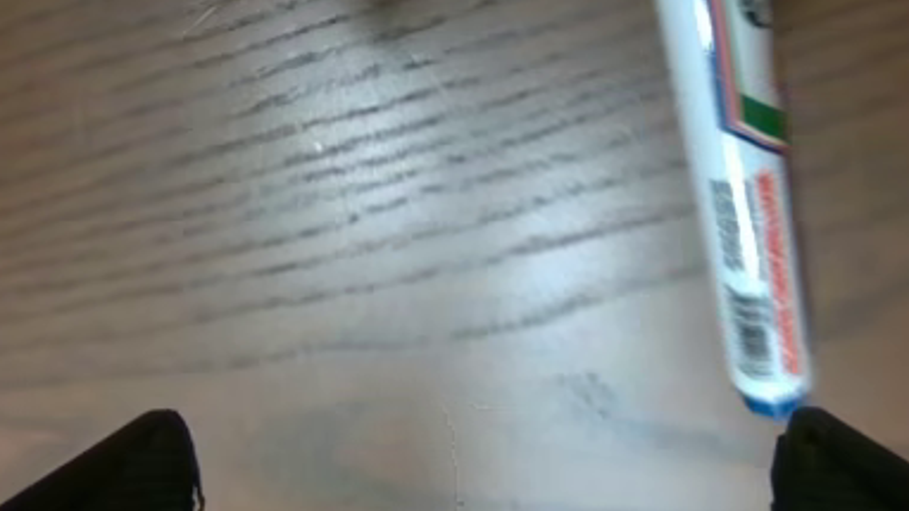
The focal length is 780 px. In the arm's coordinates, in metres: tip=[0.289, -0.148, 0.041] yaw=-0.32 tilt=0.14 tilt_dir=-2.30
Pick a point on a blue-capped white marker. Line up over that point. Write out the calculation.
Blue-capped white marker: at (743, 131)
Spot straight below the gripper: (499, 212)
Gap right in the image ≈ 0.036 m
Gap up in the image ≈ 0.027 m
Image right, in the arm's axes = (cos(yaw), sin(yaw)) = (cos(-0.32), sin(-0.32)) = (0.949, -0.315)
Image up, in the arm's axes = (-sin(yaw), cos(yaw)) = (0.315, 0.949)
Move = gap right × image right + gap up × image up = 0.036 × (0.949, -0.315) + 0.027 × (0.315, 0.949) = (0.043, 0.014) m
Target = tip + move = (0.289, -0.148) + (0.043, 0.014) = (0.332, -0.134) m
Distance to move = √(0.043² + 0.014²) = 0.045 m
Lined up already (within 0.02 m)? 0.045 ≥ 0.02, so no
